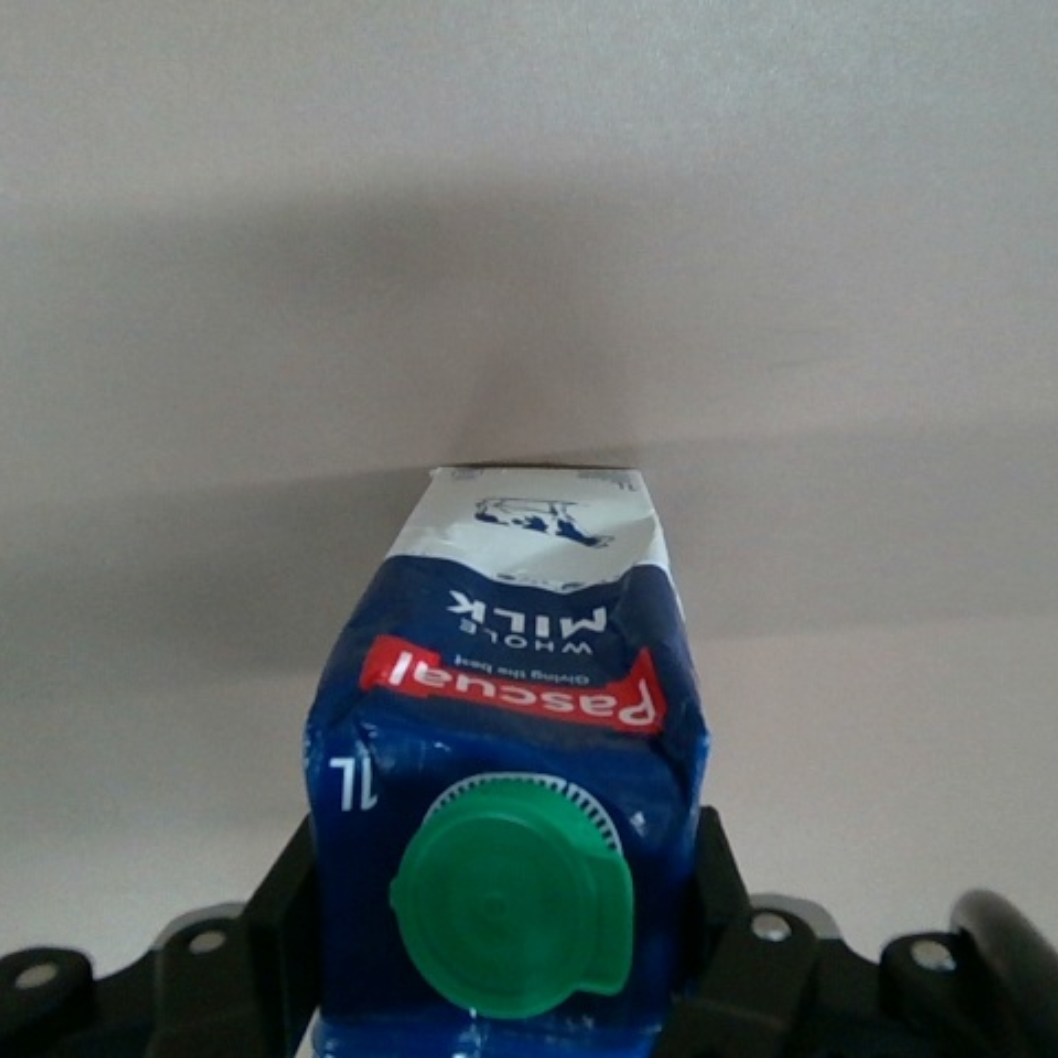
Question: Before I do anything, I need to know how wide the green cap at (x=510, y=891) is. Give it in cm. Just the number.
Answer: 3.6

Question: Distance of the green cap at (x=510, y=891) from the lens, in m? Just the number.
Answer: 0.128

